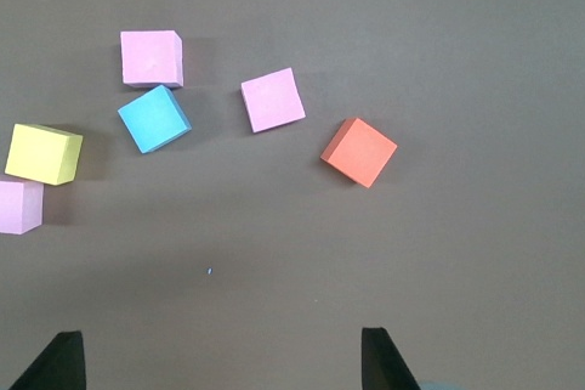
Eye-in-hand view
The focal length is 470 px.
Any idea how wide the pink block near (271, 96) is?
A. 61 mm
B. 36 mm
A

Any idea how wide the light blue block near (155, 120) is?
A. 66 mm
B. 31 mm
A

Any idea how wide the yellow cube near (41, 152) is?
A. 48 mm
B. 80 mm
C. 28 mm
B

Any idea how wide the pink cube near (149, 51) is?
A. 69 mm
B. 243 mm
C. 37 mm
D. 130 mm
A

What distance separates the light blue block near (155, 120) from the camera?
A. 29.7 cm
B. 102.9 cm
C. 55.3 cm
C

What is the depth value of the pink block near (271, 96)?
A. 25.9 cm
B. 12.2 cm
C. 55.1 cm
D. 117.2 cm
C

